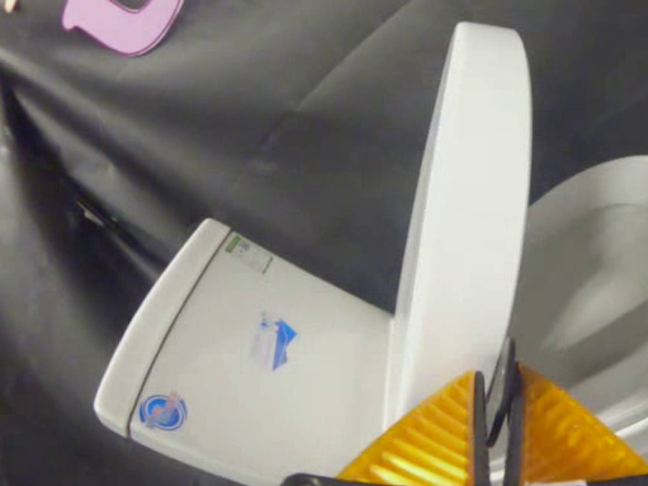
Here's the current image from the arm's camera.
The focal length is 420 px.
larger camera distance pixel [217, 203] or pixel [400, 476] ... pixel [217, 203]
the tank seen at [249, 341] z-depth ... 473 mm
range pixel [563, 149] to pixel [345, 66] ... 402 mm
